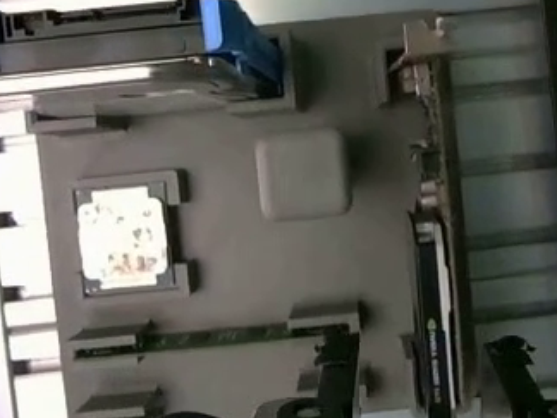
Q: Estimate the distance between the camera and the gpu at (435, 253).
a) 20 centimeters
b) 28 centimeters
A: b)
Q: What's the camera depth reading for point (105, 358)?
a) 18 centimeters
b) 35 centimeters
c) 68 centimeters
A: b)
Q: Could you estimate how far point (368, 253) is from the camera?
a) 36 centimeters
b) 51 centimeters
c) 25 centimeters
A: a)
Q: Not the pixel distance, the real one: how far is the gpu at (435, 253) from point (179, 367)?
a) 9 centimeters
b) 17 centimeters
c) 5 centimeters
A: b)
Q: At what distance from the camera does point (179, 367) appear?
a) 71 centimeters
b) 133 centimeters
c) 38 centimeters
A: c)
